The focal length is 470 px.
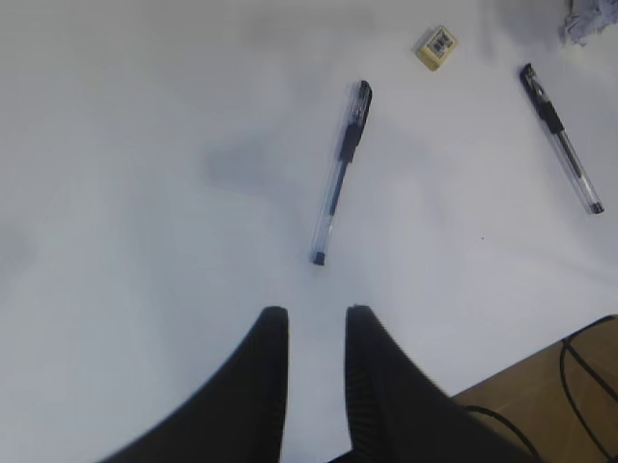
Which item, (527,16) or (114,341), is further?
(527,16)

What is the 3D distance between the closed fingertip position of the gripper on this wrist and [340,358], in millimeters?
230

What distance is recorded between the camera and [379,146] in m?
0.376

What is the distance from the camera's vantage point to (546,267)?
0.412 m

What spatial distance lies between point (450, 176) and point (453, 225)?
0.135 feet

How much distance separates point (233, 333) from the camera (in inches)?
12.46

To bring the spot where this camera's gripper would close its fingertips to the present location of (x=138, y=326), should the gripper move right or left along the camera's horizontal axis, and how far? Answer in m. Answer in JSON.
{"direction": "left", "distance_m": 0.109}

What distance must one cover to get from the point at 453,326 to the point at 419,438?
32.6 cm

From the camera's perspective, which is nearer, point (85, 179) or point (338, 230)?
point (85, 179)

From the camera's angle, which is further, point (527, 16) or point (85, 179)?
point (527, 16)

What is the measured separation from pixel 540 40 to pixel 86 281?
43.8 centimetres

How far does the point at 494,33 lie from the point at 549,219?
0.174 meters

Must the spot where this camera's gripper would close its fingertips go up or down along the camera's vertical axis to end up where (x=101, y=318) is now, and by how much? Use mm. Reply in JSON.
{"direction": "down", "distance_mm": 31}

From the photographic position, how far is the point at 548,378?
53.00 inches

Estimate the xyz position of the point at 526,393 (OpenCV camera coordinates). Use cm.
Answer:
(59.5, 48.5, 131.1)

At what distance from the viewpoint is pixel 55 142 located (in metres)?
0.299

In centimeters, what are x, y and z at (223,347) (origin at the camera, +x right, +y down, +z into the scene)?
(-5.6, 8.7, 31.3)

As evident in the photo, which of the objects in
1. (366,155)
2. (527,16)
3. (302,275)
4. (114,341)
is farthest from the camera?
(527,16)

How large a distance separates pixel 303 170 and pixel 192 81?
10.0 cm

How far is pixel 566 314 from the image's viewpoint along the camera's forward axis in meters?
0.411

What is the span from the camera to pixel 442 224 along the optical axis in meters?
0.384

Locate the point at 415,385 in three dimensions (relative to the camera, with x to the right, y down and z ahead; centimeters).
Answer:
(1.8, 2.9, 8.2)

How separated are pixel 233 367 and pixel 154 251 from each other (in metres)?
0.237

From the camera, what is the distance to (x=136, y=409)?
0.954 feet

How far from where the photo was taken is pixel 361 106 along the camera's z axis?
36.8cm

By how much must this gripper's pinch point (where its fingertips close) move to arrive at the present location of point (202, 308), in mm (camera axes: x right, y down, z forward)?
(-72, 29, 192)

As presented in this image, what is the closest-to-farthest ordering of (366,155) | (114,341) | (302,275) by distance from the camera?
1. (114,341)
2. (302,275)
3. (366,155)
